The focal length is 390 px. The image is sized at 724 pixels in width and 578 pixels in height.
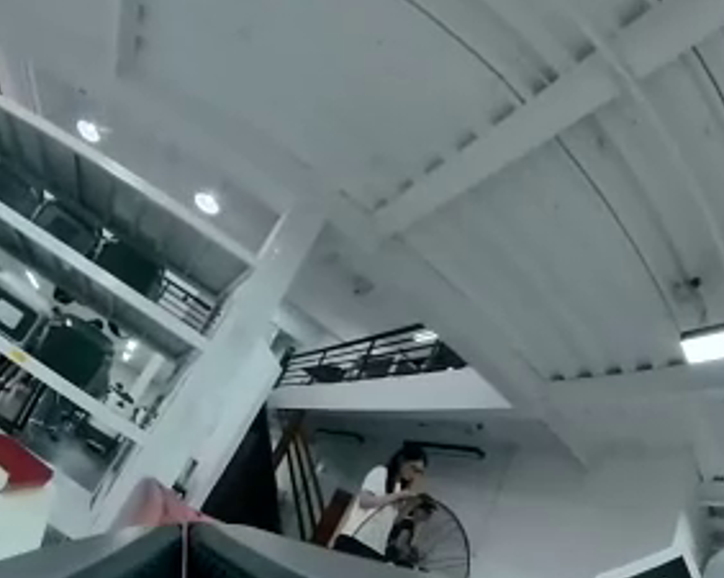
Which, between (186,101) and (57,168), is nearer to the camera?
(57,168)

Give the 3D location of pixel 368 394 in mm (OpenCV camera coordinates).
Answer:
(133, 1434, 5471)

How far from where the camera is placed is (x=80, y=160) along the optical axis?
141.9 cm

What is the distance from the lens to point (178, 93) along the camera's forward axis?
7.549ft

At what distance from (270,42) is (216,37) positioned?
33.9cm

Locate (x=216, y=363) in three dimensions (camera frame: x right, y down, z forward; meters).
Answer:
(-0.726, 0.385, 1.893)

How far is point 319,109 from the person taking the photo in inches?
88.78

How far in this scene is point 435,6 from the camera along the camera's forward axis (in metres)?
1.64

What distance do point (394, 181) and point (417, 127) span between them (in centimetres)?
42.1

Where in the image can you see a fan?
(445, 540)

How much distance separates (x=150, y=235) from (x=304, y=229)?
0.97 metres

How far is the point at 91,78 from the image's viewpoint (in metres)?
2.02

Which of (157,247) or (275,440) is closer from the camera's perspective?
(157,247)

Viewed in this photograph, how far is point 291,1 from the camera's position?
68.57 inches

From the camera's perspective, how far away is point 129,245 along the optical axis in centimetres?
146.3

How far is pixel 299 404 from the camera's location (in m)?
6.52

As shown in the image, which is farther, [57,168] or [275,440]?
[275,440]

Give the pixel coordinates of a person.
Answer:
(401, 486)

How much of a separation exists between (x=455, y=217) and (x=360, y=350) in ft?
14.68
